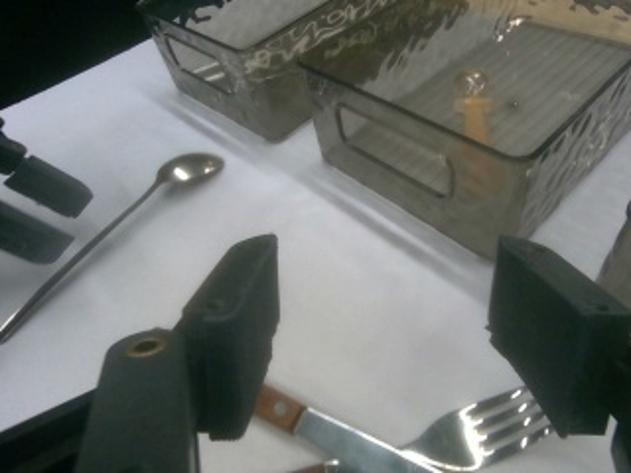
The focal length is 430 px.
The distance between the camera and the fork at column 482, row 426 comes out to 17.8 cm.
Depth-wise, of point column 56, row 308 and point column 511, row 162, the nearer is point column 511, row 162.
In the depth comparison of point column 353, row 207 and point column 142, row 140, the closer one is point column 353, row 207.
